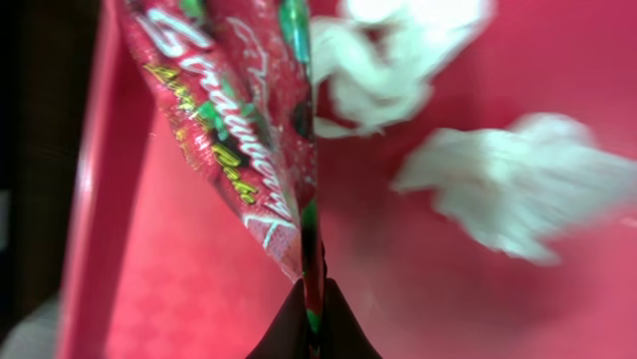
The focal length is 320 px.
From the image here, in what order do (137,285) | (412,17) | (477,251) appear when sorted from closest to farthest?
1. (412,17)
2. (137,285)
3. (477,251)

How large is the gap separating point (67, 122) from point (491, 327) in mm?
219

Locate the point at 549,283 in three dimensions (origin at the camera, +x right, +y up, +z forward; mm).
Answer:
(124, -55, 171)

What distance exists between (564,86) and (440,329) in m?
0.130

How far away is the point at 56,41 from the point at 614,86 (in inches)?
7.95

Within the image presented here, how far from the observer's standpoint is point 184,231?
126 mm

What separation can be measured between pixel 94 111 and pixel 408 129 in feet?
0.339

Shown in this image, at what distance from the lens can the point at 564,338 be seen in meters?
0.194

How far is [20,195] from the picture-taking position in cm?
11.3

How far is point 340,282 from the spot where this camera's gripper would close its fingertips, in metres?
0.056

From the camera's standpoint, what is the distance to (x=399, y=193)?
133mm

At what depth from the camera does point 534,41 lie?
0.117 m

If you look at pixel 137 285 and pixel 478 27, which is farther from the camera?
pixel 137 285

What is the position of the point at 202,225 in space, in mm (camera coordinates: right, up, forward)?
(-46, -18, 126)

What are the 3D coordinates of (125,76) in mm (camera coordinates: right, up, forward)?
(-57, 31, 94)

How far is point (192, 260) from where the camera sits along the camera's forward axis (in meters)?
0.131

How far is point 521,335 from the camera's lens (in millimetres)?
186

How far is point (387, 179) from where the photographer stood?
5.11 inches

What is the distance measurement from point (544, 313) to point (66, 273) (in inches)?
9.40

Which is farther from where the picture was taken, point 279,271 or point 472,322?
point 472,322

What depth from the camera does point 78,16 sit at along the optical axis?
0.314 feet

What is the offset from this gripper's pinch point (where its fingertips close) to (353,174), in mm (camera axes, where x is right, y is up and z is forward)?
(14, 36, 31)

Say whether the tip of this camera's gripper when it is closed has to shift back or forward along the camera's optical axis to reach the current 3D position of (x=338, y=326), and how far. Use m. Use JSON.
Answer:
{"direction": "back", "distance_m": 0.031}

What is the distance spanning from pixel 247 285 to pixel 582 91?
160 millimetres

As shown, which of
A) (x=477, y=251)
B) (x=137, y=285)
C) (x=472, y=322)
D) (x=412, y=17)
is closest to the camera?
(x=412, y=17)

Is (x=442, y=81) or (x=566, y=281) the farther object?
(x=566, y=281)

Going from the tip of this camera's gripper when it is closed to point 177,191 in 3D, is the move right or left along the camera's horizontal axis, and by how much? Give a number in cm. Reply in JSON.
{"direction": "left", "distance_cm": 5.1}
